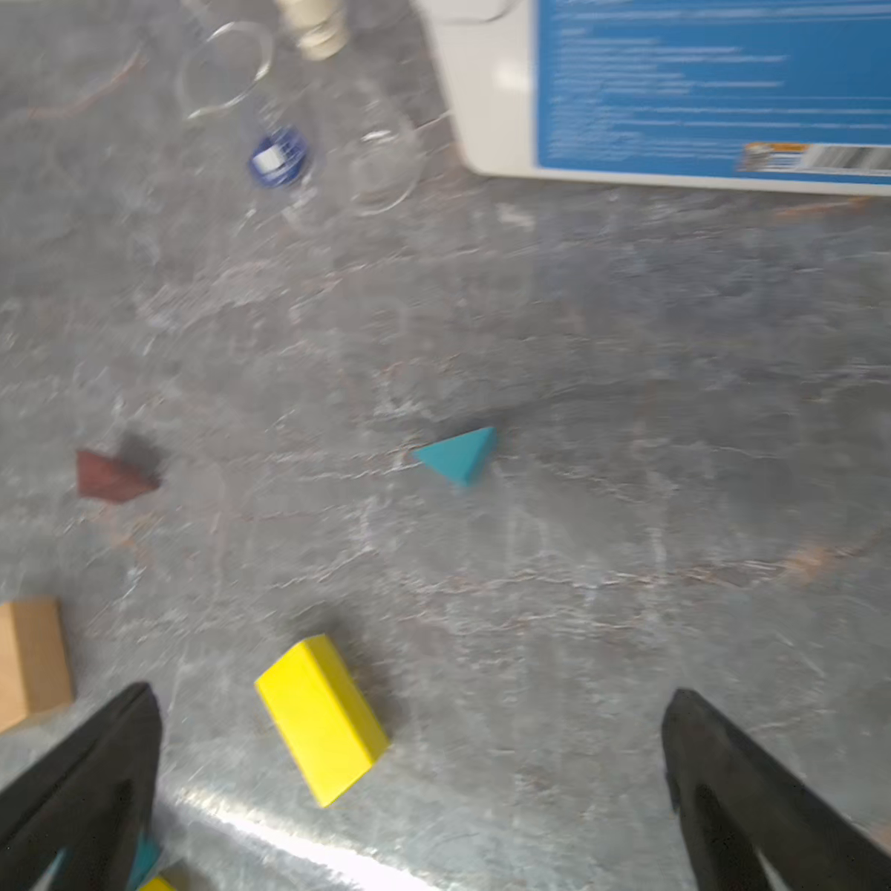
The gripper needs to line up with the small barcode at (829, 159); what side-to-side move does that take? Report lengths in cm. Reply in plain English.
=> I need to move sideways to line up with the small barcode at (829, 159), and the move is 19.5 cm to the right.
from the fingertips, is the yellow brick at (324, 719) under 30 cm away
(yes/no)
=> yes
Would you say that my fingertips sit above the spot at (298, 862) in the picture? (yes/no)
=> Yes.
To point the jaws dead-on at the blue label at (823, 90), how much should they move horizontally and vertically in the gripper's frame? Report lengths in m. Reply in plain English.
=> The alignment correction needed for the blue label at (823, 90) in the tool frame is 0.168 m to the right and 0.113 m up.
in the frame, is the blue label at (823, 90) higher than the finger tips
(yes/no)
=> Yes.
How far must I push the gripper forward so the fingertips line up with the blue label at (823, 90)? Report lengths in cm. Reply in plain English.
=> The gripper's remaining advance to be level with the blue label at (823, 90) is 17.8 cm.
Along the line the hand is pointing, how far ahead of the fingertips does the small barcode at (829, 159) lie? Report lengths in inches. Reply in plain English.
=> Moving straight along its axis, the tool tip reaches the level of the small barcode at (829, 159) after 7.9 in.
